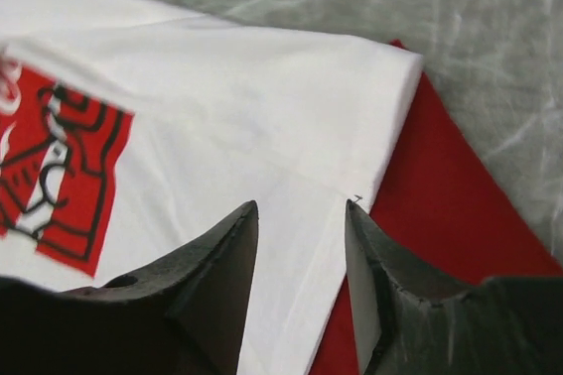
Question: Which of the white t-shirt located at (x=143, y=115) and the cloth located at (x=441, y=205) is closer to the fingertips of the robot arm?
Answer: cloth

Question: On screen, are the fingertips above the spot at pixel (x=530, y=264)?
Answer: yes

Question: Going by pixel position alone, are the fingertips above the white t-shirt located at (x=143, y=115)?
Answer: no

